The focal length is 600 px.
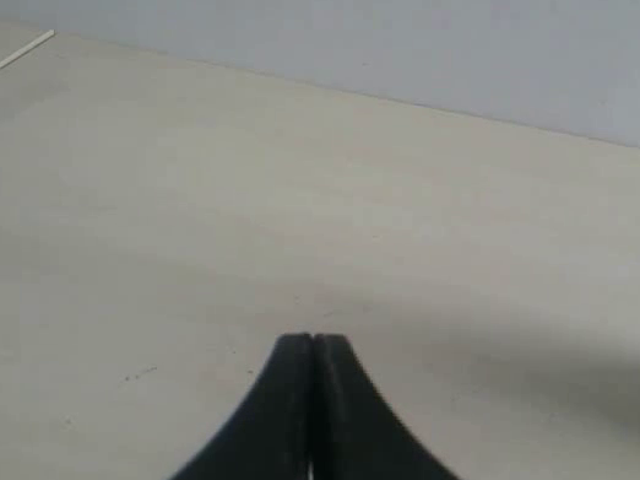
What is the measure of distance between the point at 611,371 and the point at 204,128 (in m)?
0.380

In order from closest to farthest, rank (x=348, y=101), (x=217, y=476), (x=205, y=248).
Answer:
(x=217, y=476) < (x=205, y=248) < (x=348, y=101)

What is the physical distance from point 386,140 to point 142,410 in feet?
1.203

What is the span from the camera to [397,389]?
345 mm

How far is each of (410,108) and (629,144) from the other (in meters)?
0.238

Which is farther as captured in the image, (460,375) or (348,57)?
(348,57)

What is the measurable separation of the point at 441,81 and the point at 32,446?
516 millimetres

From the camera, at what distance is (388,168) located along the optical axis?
54.3 centimetres

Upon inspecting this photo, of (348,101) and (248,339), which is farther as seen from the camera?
(348,101)

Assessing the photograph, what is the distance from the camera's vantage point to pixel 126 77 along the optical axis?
611 mm

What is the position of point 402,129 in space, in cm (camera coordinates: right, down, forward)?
(8.4, -11.2, 61.2)

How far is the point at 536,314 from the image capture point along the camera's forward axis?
415 mm

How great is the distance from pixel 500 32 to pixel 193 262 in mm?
400

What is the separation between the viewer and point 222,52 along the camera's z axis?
0.654m

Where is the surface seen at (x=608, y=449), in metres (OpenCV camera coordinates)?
(0.156, 0.113, 0.336)

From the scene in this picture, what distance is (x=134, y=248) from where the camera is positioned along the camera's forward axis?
406 mm

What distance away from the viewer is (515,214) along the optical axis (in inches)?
20.24

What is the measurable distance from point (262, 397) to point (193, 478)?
22 millimetres

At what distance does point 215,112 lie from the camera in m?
0.579

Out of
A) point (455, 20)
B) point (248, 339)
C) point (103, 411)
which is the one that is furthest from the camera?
point (455, 20)

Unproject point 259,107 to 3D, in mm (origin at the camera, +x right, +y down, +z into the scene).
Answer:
(-61, -134, 603)

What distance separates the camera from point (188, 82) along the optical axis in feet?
2.042

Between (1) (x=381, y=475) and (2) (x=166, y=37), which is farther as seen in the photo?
(2) (x=166, y=37)
